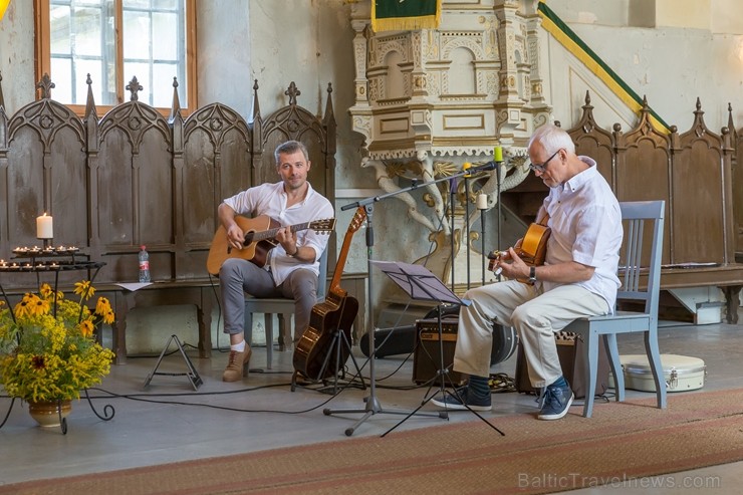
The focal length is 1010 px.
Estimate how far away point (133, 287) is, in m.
6.65
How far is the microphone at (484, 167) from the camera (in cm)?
478.5
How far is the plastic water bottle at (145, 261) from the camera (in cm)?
697.3
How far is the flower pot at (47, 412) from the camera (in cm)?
457.0
